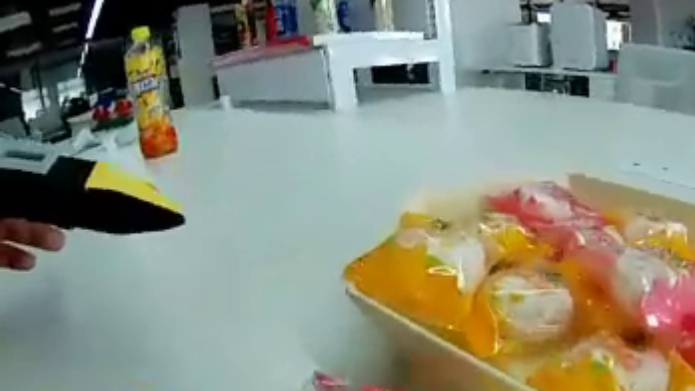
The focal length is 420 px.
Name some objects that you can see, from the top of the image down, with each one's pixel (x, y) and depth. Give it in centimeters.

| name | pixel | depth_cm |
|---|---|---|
| orange juice bottle | [144, 58] | 57.8 |
| white display shelf | [324, 70] | 86.1 |
| yellow snack bag | [430, 270] | 14.6 |

